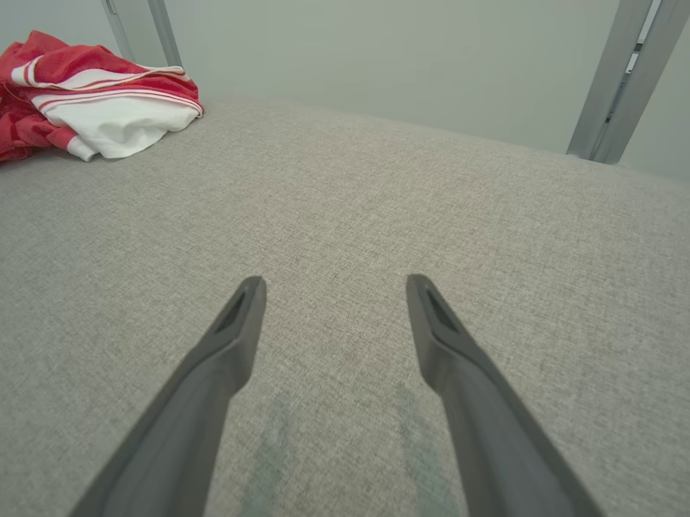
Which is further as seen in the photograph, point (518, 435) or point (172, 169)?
point (172, 169)

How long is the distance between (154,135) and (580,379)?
363 mm

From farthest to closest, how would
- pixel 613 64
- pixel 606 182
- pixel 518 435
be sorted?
pixel 613 64 → pixel 606 182 → pixel 518 435

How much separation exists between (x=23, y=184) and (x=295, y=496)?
342 mm

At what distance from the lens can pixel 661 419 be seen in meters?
0.126

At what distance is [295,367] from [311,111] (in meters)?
0.314

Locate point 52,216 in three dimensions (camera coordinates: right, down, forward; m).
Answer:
(-0.213, -0.031, 0.243)

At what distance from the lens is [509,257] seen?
0.616ft

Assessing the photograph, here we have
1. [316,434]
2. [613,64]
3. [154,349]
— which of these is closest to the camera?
[316,434]

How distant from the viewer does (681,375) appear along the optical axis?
0.454 ft

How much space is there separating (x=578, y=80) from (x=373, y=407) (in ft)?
1.842

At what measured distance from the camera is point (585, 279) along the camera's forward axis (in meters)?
0.175

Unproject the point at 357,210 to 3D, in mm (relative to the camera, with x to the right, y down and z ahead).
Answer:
(8, -30, 222)

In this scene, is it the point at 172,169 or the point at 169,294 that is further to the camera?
the point at 172,169

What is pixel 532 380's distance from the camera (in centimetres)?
13.8

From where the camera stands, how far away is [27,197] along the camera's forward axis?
26.8 cm

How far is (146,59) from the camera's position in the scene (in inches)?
34.54

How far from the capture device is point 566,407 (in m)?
0.130

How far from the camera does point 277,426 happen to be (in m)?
0.129

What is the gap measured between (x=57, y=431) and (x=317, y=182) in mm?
196

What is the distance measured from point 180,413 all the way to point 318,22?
0.742m

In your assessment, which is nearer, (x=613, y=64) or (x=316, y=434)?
(x=316, y=434)

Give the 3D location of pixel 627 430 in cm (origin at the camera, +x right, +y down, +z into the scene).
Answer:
(9.6, 5.9, 12.4)
